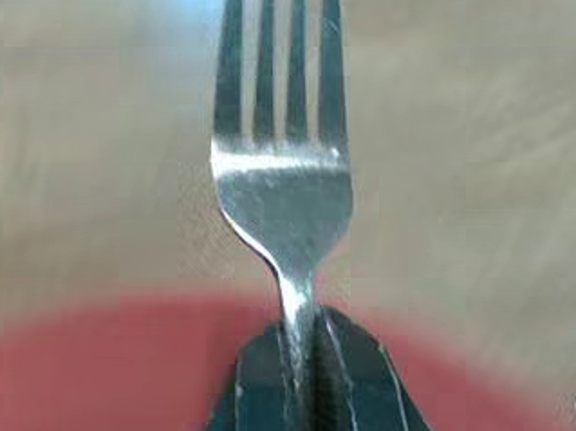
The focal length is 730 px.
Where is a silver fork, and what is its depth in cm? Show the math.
Pixel: (280, 184)
Endpoints: (212, 164), (349, 164)
Size in pixels = 349 − 212 = 137 px
Actual size ≈ 2.3 cm
Distance from the camera = focal length × actual size / size in pixels = 730 × 2.3 / 137 = 12.3 cm
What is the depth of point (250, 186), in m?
0.12
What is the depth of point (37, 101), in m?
0.26
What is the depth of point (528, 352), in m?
0.18
